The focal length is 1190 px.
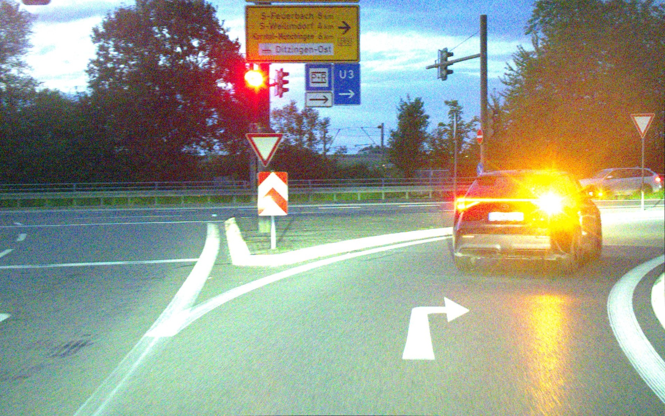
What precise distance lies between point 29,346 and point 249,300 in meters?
3.95

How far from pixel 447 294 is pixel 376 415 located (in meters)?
7.59

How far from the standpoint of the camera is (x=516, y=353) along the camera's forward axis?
10.5 metres

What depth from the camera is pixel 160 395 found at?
8266mm

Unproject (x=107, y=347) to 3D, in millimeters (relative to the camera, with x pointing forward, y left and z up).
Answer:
(10697, 2005, -1290)

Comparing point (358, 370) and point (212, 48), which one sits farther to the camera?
point (212, 48)

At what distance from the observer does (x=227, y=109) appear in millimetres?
65414

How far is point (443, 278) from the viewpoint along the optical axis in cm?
1745

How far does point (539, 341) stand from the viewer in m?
11.1

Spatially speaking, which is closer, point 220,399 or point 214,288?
point 220,399

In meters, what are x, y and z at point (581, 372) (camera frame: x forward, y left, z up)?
(9.57, -2.02, -1.35)

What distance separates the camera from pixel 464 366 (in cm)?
972

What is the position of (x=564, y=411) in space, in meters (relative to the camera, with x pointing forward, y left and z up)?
(8.04, -1.59, -1.40)

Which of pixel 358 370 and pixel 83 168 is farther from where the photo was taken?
pixel 83 168

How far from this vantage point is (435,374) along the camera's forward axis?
9.32 meters

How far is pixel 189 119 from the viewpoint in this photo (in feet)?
209

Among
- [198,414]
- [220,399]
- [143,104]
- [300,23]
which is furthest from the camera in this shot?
[143,104]

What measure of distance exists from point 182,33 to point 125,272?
164 ft

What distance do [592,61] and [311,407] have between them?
64794 mm

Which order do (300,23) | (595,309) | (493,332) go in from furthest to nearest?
(300,23)
(595,309)
(493,332)

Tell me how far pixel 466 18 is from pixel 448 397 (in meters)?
18.2

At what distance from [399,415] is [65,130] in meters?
59.7

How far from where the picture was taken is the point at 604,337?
1156 cm
